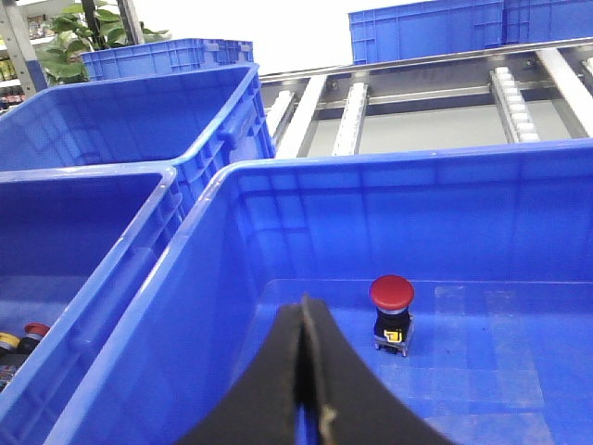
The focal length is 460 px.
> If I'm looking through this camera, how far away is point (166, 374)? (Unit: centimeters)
34.2
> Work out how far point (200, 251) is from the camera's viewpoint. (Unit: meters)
0.404
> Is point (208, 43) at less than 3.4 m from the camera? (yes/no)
Yes.
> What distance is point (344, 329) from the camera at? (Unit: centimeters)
48.2
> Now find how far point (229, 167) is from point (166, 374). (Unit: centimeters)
21.4
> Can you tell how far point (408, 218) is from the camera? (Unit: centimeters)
46.1
